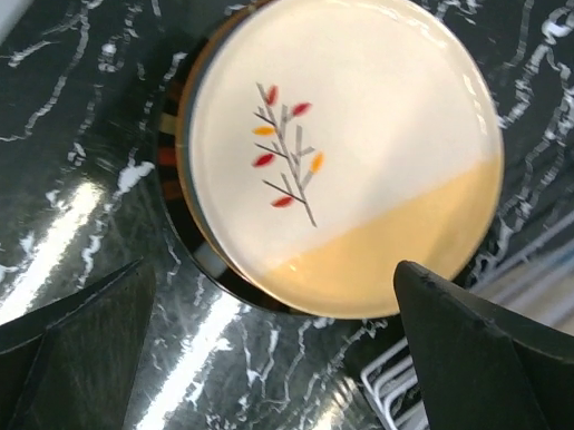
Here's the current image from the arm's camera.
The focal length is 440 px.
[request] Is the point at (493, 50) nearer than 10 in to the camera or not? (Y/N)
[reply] N
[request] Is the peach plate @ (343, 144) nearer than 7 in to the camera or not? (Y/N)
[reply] N
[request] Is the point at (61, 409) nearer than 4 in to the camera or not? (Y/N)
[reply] Y
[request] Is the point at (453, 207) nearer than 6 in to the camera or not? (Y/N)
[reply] N
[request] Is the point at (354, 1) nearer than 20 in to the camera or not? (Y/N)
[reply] Y
